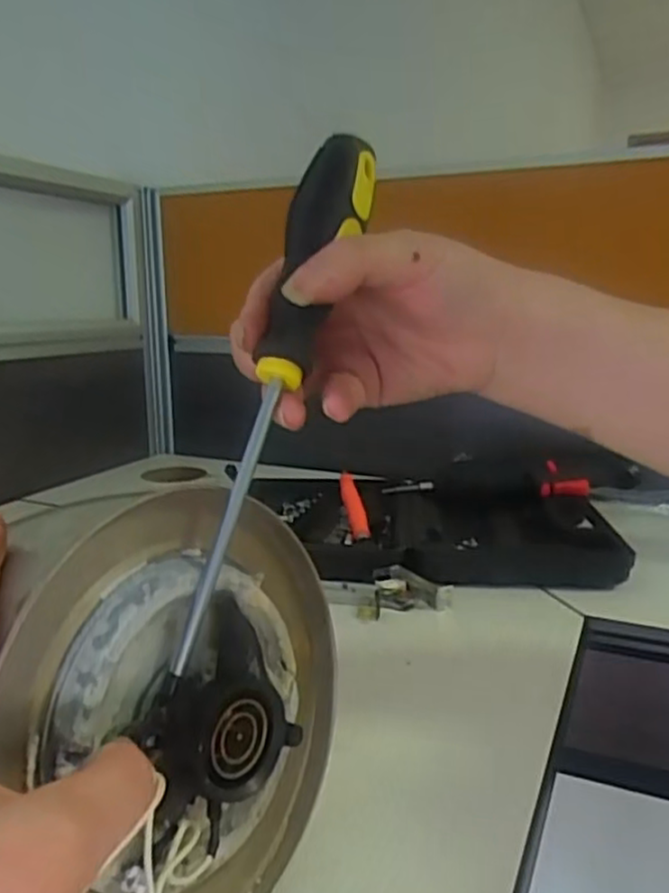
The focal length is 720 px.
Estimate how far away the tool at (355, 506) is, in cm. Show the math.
Edge pixels: (344, 472), (363, 539)
Physical span across the view ≈ 6.4 cm
Apparent span = √((363 - 344)² + (539 - 472)²) = 70 px
Depth = focal length · physical span / apparent span = 720 · 6.4 / 70 = 65.8 cm
